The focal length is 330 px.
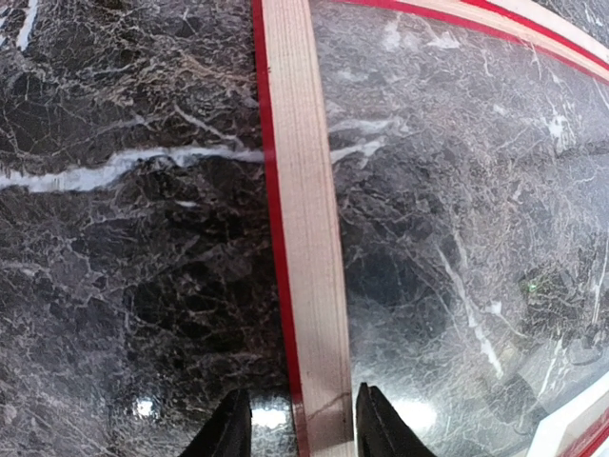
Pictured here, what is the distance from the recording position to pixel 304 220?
95 mm

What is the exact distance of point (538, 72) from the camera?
13.7 cm

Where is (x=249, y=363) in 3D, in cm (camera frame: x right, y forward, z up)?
(-1.6, 10.4, -4.5)

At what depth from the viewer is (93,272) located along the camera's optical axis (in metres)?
0.091

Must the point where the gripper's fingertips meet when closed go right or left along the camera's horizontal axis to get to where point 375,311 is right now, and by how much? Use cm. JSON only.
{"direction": "right", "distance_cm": 2.6}

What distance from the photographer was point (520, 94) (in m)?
0.132

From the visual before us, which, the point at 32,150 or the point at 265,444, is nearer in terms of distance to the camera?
the point at 32,150

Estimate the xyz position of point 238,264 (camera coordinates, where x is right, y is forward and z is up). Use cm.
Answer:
(-1.8, 10.2, -1.1)

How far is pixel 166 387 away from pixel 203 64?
0.363 ft

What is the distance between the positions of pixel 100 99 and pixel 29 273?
64mm

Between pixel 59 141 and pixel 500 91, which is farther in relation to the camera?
pixel 500 91

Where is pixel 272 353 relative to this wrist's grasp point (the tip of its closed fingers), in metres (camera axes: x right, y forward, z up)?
(-0.011, 0.013, 0.012)

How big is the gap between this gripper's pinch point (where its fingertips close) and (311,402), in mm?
3

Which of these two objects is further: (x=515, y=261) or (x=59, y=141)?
(x=515, y=261)

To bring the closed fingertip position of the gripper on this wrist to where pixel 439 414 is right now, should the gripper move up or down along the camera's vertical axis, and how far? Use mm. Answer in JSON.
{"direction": "down", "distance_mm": 31}

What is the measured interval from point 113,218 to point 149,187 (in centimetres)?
1.6

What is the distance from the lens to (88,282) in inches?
3.57

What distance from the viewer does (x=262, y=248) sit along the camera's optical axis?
0.340 feet

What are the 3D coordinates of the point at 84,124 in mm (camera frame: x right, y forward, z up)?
(-70, 89, 35)

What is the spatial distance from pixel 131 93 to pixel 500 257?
16.2 centimetres

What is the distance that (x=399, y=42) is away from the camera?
0.114 meters

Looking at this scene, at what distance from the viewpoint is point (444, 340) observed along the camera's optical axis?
0.123 meters

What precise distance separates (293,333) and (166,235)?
50mm

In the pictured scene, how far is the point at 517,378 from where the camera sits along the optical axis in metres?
0.137

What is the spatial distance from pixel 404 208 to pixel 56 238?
4.82 inches
